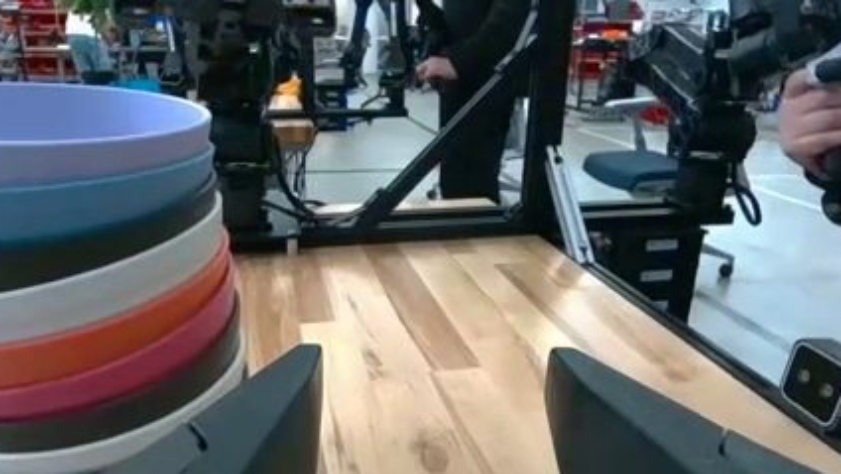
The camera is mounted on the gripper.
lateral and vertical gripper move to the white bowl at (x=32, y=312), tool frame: Left by 5.3 in, then down by 1.4 in
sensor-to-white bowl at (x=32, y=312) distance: 8.9 in
